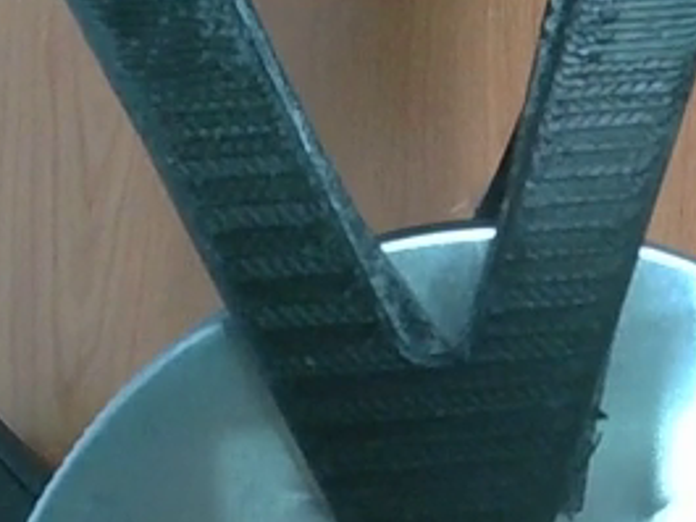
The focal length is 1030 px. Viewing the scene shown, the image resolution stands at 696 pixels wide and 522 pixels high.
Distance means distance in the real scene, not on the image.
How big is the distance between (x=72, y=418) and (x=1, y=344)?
0.051 meters

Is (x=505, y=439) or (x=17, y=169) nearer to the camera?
(x=505, y=439)

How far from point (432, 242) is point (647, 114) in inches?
0.75

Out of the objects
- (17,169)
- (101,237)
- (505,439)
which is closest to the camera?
(505,439)

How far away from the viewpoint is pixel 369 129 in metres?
0.323

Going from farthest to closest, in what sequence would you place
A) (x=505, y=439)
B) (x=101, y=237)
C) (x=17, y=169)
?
(x=17, y=169)
(x=101, y=237)
(x=505, y=439)

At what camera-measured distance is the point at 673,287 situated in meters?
0.078

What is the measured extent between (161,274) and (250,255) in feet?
0.960

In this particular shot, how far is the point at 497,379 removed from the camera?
7.3 centimetres

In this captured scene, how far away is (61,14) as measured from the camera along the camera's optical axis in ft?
1.392

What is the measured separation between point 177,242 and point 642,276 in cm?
29.2

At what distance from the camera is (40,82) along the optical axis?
1.385 feet

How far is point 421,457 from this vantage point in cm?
7.4

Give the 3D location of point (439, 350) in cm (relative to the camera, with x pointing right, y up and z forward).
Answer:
(0.7, -0.7, 7.5)

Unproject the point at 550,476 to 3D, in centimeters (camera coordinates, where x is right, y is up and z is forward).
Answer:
(1.5, -1.6, 7.4)

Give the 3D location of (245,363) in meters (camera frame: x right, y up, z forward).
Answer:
(-0.008, -0.008, 0.081)

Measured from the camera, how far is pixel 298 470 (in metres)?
0.079

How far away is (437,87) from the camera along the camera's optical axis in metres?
0.313

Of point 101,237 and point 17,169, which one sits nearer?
point 101,237

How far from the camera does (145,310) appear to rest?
360 millimetres

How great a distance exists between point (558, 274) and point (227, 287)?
23 mm

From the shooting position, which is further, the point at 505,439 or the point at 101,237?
the point at 101,237
